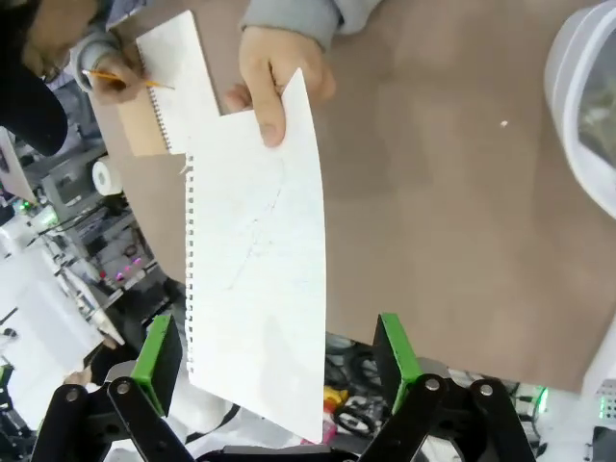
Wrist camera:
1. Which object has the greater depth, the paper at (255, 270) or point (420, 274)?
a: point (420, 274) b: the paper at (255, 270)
a: point (420, 274)
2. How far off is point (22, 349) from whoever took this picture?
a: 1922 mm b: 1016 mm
a: 1922 mm
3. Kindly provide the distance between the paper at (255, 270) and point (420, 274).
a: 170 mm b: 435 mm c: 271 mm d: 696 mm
c: 271 mm
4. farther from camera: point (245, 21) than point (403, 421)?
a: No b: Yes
b: Yes
